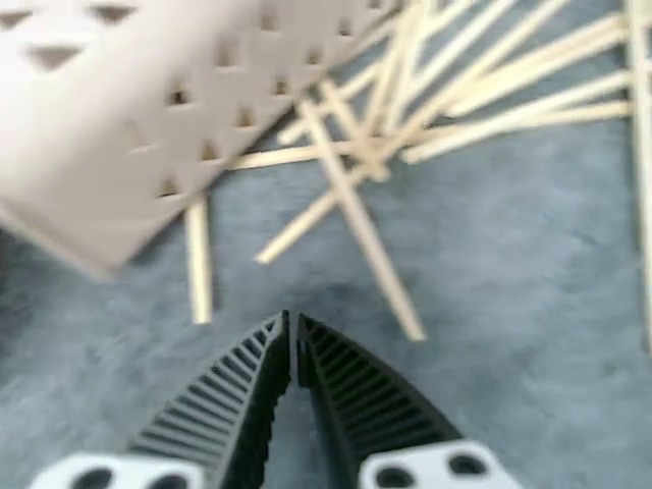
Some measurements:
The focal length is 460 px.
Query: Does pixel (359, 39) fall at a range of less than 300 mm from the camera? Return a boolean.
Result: True
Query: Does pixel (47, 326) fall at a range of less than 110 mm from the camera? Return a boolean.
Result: False
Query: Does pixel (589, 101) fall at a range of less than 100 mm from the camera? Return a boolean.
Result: False
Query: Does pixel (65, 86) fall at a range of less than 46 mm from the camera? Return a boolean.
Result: False
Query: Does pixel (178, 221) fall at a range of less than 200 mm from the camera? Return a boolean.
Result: True
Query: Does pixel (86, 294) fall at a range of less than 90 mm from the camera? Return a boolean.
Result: False
